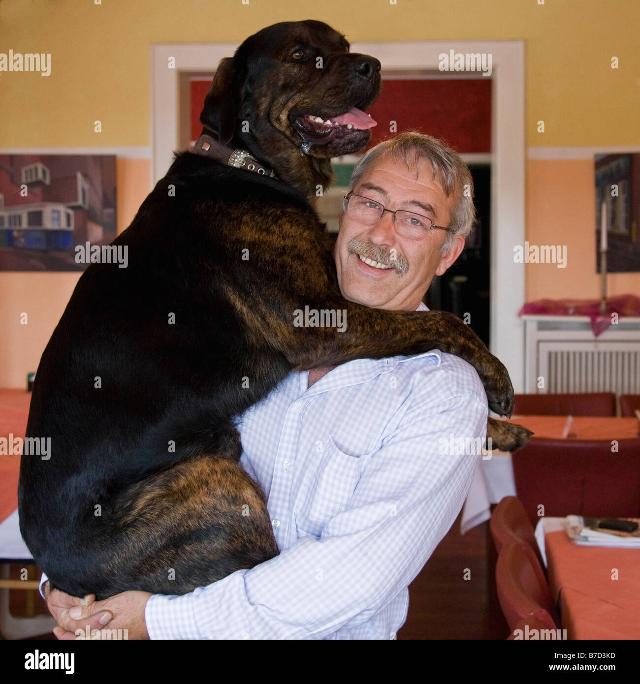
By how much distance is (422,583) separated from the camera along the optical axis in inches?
137

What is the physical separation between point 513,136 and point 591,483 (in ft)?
11.0

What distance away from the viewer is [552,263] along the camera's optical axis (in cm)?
541

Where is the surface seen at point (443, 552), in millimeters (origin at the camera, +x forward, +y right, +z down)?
(3889, 685, 1170)

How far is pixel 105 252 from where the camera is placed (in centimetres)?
150

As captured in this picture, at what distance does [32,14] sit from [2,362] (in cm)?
267

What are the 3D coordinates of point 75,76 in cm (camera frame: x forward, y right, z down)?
(534, -187, -203)

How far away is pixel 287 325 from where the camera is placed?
1.51m

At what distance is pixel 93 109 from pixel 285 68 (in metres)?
4.12

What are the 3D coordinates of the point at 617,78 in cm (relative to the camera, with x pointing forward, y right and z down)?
(518, 220, -195)

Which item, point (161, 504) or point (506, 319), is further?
point (506, 319)

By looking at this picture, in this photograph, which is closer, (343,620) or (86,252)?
(343,620)

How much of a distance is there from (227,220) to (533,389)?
13.7 ft

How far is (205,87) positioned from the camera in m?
6.38

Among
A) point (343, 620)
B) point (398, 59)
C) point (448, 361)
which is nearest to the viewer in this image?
point (343, 620)

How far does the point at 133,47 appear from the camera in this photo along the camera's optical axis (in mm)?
5293

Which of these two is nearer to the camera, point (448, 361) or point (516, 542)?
point (448, 361)

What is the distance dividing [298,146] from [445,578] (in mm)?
2535

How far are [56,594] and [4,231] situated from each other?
4654 millimetres

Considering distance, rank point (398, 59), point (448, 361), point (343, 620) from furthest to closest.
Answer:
point (398, 59), point (448, 361), point (343, 620)

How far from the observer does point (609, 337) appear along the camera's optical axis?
520cm

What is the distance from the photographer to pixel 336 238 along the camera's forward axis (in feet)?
5.59

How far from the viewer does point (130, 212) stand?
18.2ft
